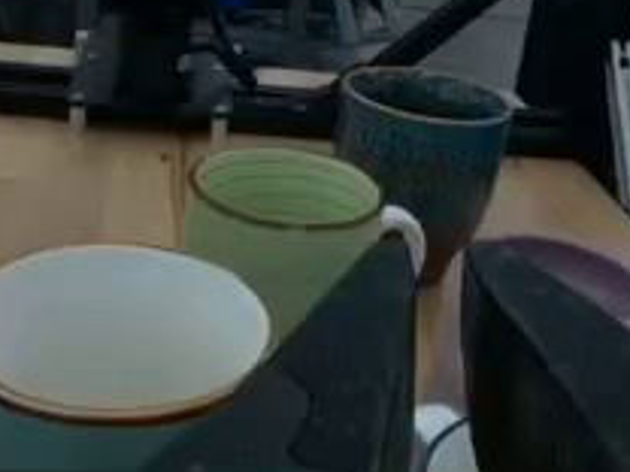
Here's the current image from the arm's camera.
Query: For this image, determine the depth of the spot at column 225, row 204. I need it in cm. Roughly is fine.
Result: It's roughly 42 centimeters from the lens.
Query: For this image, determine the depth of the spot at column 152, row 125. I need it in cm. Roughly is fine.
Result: It's roughly 77 centimeters from the lens.
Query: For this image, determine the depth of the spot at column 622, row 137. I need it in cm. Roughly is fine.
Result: It's roughly 76 centimeters from the lens.
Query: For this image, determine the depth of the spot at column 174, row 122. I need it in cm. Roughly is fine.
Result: It's roughly 77 centimeters from the lens.
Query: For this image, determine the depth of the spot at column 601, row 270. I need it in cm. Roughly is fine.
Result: It's roughly 42 centimeters from the lens.
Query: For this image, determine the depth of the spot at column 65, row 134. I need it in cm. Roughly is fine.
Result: It's roughly 74 centimeters from the lens.
